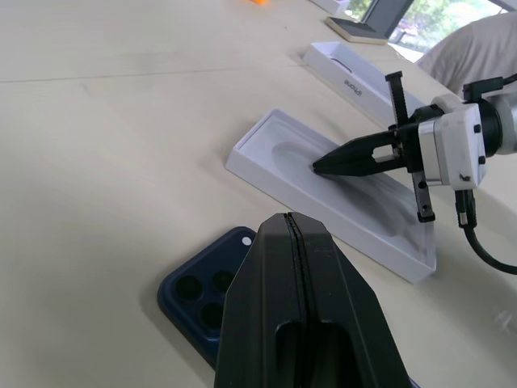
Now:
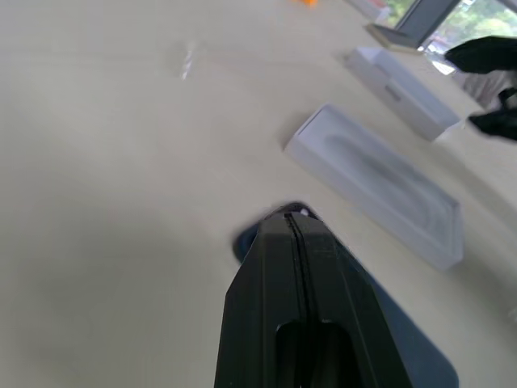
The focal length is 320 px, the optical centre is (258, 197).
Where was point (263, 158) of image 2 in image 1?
[197, 180]
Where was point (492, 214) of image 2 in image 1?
hidden
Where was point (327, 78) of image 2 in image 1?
[279, 79]
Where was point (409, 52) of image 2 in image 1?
[372, 43]
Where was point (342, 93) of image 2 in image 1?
[297, 94]
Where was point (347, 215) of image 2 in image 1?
hidden
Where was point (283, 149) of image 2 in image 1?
[224, 165]
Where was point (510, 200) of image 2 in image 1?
[488, 189]
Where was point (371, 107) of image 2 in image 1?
[330, 105]
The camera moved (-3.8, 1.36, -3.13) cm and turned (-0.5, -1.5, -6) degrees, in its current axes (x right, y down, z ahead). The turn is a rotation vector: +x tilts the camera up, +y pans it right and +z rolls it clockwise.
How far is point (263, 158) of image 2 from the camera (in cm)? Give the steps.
Match in image 1: (197, 180)
Lens distortion: small
Without the rotation = (197, 180) rotated by (0.5, 1.5, 6) degrees = (208, 171)
Disparity in x = 208 − 263 = -55 px
Pixels from centre = 208 − 258 = -50 px
Depth = (focal length × move right − pixels from centre × move ahead) / disparity = (320 × (-3.8) − (-50) × (-3.13)) / (-55) = (-1216 − 156.5) / (-55) = -1372.5 / (-55) = 25.0 cm
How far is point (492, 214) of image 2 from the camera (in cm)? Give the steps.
Match in image 1: hidden, so can't triangulate
Estimated depth ≈ 36.5 cm
